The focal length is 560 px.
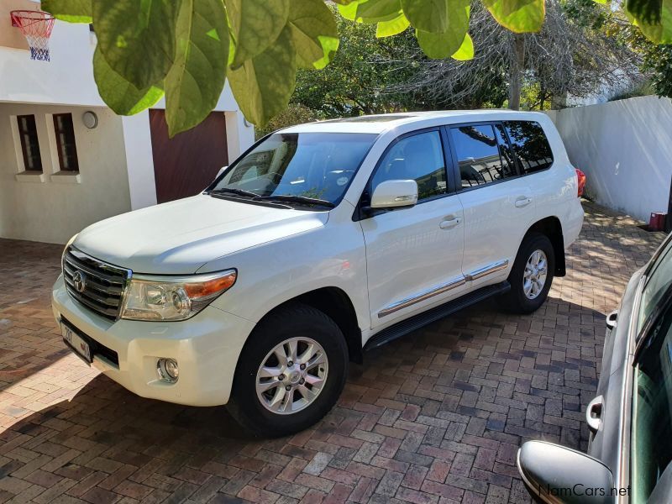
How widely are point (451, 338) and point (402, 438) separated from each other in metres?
1.72

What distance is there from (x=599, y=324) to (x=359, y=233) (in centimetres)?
299

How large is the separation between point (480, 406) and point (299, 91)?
17.3 metres

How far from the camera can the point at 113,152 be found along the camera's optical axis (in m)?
8.56

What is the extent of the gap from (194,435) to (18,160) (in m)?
8.29

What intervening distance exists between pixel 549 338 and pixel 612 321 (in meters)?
1.89

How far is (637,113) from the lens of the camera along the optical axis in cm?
1076

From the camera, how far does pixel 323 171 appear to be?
411 cm

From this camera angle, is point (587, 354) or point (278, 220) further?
point (587, 354)

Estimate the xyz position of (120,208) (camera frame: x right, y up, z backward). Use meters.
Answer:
(-3.37, 0.68, -8.74)

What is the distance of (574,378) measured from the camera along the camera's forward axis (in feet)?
13.9

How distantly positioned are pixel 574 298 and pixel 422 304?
2.76 metres

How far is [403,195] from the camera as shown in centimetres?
371

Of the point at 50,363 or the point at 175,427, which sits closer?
the point at 175,427

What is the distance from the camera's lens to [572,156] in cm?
1528

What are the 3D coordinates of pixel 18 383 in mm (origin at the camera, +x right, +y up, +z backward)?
(-2451, -1016, -4316)

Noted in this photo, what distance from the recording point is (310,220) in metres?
3.58

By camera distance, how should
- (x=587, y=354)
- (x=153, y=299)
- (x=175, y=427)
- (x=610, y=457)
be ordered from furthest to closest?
(x=587, y=354)
(x=175, y=427)
(x=153, y=299)
(x=610, y=457)

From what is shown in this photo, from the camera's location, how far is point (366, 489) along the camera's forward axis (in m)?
3.01

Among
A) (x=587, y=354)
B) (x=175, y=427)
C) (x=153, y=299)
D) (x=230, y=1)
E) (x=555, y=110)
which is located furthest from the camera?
(x=555, y=110)

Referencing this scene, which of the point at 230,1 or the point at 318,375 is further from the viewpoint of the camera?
the point at 318,375

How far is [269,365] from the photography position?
3379 millimetres

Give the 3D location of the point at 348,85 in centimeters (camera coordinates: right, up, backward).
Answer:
(43, 582, -1950)
